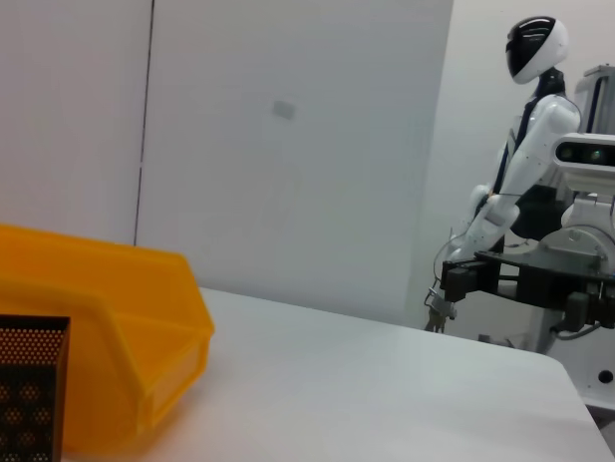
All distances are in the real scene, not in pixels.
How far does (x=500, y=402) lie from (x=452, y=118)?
1890mm

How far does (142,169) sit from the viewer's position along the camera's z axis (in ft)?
2.82

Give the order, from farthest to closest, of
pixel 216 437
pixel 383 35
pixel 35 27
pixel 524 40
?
pixel 524 40, pixel 383 35, pixel 35 27, pixel 216 437

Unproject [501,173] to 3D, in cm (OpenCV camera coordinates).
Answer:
(64.2, -19.2, 202.8)

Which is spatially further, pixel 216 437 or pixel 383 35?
pixel 383 35

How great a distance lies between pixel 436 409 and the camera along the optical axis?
565mm

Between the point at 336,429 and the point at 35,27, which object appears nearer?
the point at 336,429

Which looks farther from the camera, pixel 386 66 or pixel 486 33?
pixel 486 33

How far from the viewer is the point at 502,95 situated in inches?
91.68

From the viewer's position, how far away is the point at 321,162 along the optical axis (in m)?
0.82

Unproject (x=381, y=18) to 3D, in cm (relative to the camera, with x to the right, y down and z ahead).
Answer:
(9.4, -27.3, 78.5)

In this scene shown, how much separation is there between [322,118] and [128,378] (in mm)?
507

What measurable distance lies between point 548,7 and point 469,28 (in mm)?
418

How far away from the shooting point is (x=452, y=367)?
67.4 centimetres

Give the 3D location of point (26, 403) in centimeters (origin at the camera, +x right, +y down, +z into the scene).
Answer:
(-14.0, 8.6, 30.3)

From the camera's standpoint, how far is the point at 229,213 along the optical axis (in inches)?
33.44

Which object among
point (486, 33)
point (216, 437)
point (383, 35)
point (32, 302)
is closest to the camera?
point (32, 302)

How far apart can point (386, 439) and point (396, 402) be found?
2.95 inches

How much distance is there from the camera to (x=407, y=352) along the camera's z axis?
0.70m

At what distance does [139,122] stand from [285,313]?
33.5 centimetres

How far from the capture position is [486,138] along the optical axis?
7.718 feet

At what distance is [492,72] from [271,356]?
78.03 inches

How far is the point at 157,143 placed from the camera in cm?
85.1
